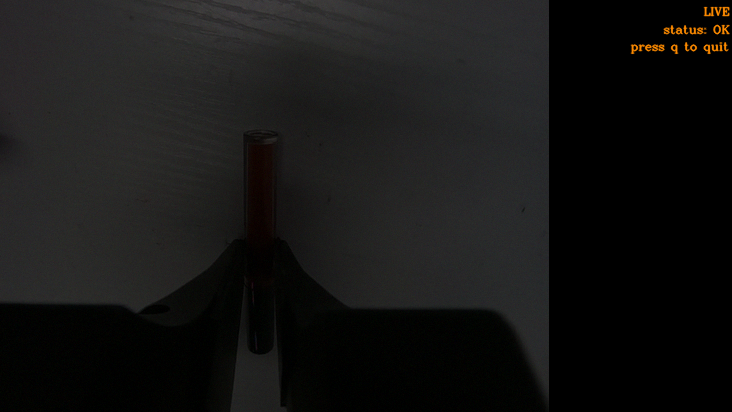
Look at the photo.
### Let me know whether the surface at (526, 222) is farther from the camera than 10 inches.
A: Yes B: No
B

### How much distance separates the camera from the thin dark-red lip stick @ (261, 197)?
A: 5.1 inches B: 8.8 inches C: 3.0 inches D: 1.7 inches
A

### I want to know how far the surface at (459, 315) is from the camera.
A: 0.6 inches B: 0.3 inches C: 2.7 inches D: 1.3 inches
D

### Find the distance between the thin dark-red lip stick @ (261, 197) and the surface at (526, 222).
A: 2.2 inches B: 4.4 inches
B

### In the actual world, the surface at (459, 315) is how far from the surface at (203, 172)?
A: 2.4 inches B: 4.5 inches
B

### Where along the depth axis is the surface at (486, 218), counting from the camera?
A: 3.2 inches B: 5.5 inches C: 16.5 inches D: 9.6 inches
B

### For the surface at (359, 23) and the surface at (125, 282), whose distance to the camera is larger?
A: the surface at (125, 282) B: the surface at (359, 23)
A

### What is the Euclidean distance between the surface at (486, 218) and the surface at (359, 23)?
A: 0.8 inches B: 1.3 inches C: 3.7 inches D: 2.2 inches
C

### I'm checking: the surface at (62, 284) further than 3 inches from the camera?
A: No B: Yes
B

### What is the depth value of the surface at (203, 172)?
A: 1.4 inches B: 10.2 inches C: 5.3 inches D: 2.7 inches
C

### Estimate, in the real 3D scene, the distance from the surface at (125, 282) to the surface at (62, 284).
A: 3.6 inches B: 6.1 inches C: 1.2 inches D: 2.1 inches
C

